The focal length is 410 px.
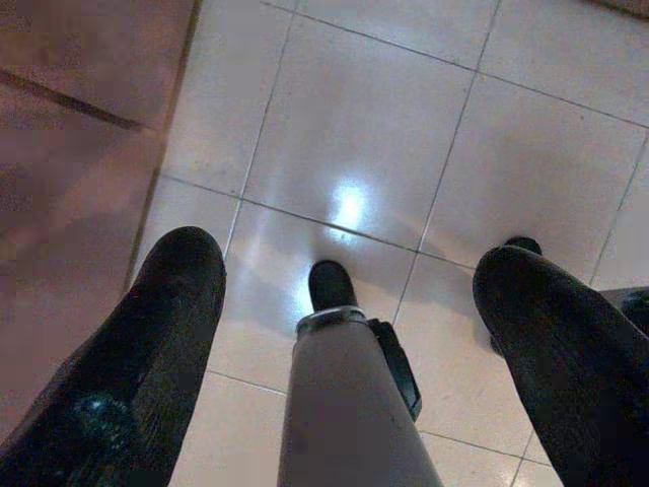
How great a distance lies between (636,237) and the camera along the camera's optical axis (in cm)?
65.5

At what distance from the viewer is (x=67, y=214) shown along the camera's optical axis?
0.432 m

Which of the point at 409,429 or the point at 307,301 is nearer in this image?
the point at 409,429

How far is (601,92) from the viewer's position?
62.1cm

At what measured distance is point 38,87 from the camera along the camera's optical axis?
1.123ft

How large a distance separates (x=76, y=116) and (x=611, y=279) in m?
0.790

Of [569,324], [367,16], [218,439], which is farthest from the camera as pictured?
[218,439]

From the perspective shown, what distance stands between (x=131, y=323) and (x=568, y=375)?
7.4cm

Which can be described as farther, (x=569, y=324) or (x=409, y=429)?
(x=409, y=429)

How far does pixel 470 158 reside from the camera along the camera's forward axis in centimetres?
63.3

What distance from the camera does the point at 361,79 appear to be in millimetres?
620

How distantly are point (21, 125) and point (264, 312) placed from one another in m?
0.430

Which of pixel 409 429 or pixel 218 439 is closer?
pixel 409 429

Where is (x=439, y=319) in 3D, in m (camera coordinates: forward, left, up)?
(0.675, -0.191, -0.127)

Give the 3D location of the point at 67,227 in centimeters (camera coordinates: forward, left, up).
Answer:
(43.9, 27.9, 1.6)

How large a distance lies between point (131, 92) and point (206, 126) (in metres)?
0.163

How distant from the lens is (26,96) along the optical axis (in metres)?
0.334

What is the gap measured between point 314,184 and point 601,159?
0.455 m

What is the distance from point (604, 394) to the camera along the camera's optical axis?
62 millimetres

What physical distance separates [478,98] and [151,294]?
25.77 inches

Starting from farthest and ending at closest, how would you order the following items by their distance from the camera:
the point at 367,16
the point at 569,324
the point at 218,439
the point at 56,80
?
the point at 218,439, the point at 367,16, the point at 56,80, the point at 569,324

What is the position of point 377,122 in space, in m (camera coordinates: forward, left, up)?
(0.627, -0.082, 0.186)

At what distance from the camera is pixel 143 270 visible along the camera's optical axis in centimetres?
8.3
